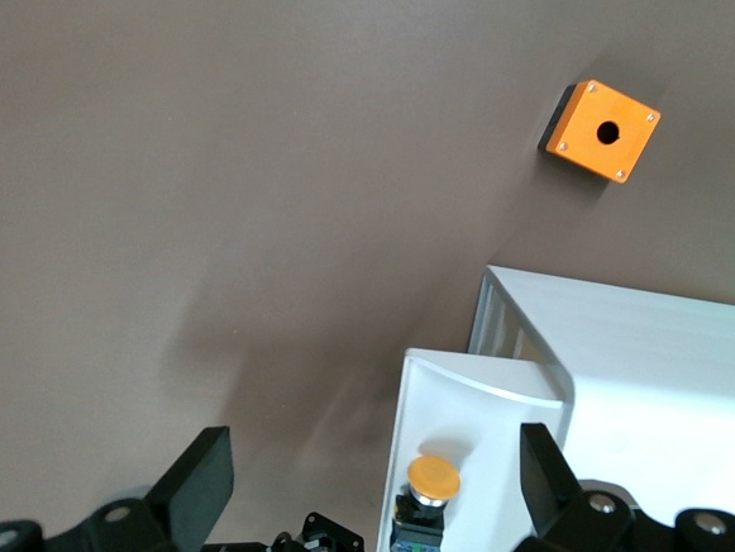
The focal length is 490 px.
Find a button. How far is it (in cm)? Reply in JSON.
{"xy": [430, 481], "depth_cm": 32.1}
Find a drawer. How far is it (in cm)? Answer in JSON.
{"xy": [425, 391], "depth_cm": 32.5}
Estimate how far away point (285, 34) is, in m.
0.48
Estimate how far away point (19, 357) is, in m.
0.56
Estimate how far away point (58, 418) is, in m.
0.59
